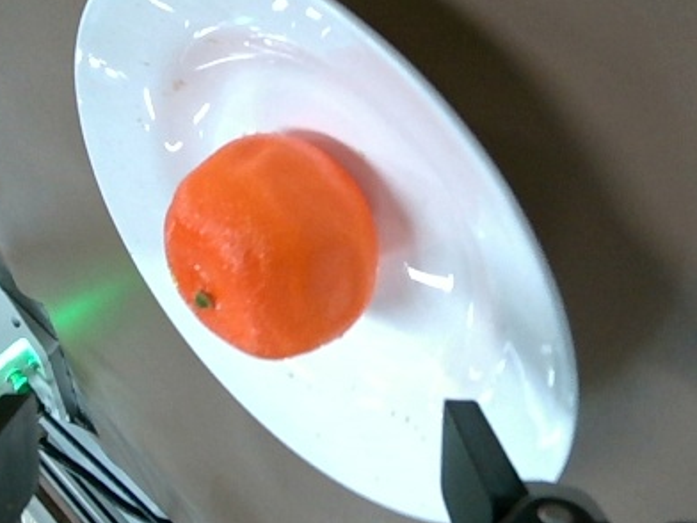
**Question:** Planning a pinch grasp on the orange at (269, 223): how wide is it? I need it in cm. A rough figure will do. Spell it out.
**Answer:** seven centimetres

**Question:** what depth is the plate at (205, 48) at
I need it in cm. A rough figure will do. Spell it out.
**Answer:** twenty-three centimetres

